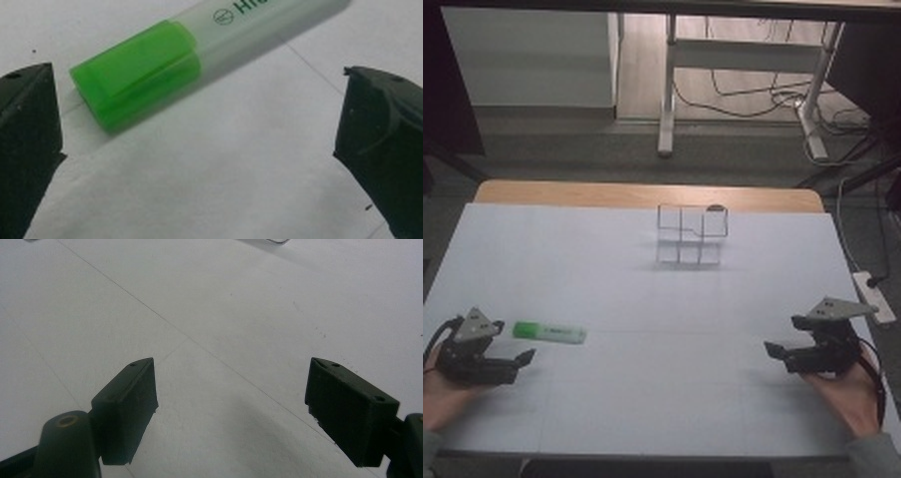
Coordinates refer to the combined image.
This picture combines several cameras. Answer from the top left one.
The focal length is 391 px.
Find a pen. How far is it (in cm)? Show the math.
Location: (215, 33)
Edges: (205, 0), (240, 65)
Size in pixels = sqrt((240 - 205)**2 + (65 - 0)**2) = 74 px
Physical size ~ 2.7 cm
Depth = focal length * physical size / size in pixels = 391 * 2.7 / 74 = 14.3 cm
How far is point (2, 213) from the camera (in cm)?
7.7
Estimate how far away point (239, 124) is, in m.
0.13
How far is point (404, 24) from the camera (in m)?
0.15
